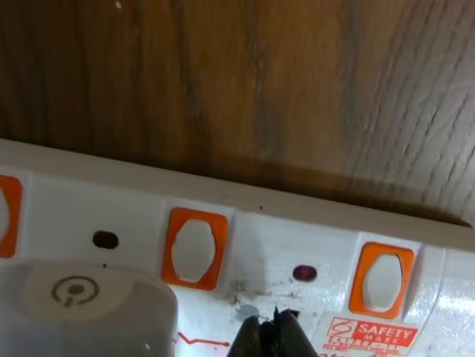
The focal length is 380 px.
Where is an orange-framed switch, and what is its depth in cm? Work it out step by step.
Pixel: (198, 228)
Edges: (187, 287), (200, 212)
Apparent size = sqrt((200 - 187)^2 + (287 - 212)^2) = 76 px
Physical size ≈ 2.2 cm
Depth = focal length * physical size / apparent size = 380 * 2.2 / 76 = 11.0 cm
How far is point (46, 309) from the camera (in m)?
0.081
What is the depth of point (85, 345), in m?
0.079
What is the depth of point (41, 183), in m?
0.101
